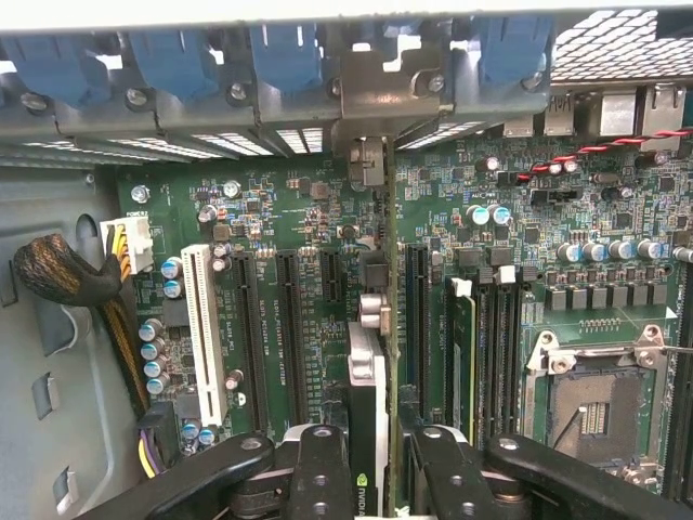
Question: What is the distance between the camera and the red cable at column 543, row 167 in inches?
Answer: Around 6.9 in.

